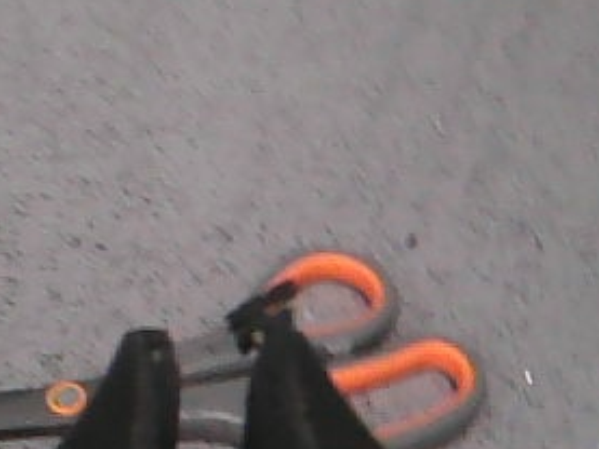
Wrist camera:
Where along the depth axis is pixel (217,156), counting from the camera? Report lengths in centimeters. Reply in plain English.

Its depth is about 40.3 centimeters.

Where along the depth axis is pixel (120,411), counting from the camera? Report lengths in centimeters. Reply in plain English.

Its depth is about 9.5 centimeters.

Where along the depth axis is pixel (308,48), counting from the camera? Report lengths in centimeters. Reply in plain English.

Its depth is about 46.8 centimeters.

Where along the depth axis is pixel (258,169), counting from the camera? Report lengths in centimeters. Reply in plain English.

Its depth is about 40.2 centimeters.

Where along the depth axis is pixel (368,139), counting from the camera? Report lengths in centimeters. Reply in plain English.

Its depth is about 42.5 centimeters.

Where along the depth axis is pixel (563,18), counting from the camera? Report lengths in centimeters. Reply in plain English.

Its depth is about 51.9 centimeters.

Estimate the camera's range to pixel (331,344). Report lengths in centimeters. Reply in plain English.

The depth is 32.8 centimeters.

